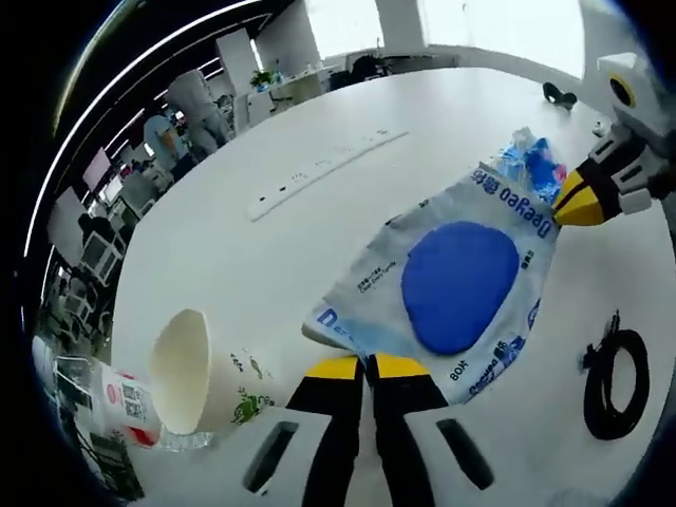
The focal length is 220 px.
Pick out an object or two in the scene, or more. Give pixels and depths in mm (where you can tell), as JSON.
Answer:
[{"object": "water bottle", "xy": [118, 401]}, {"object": "white power strip", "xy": [322, 174], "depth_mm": 295}, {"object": "coiled black cable", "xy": [613, 370]}, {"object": "white table", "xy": [264, 243], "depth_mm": 237}, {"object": "blue packet", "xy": [528, 164]}, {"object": "paper cup", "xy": [190, 370], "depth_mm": 104}]

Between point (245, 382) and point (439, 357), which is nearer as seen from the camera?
point (245, 382)

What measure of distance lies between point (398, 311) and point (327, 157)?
0.917 ft

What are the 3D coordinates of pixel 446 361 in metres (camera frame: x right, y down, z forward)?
(0.054, 0.064, 0.123)

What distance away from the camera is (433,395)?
0.226 ft

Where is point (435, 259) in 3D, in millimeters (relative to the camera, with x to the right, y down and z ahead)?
(52, -1, 149)

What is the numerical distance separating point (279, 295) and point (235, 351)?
0.09m

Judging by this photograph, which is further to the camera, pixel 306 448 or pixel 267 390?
pixel 267 390

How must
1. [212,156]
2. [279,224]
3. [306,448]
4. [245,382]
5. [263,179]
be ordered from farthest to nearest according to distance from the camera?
1. [212,156]
2. [263,179]
3. [279,224]
4. [245,382]
5. [306,448]

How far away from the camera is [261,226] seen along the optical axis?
10.15 inches

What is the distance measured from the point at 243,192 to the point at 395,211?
0.863 ft

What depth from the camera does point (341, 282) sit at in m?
0.13

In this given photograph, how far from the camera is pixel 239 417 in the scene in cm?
9.0

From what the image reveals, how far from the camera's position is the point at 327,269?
197 mm

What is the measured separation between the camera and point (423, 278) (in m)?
0.14

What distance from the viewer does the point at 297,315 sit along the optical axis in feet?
0.58

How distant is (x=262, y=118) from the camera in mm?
2063

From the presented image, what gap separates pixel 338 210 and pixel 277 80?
10.579 feet
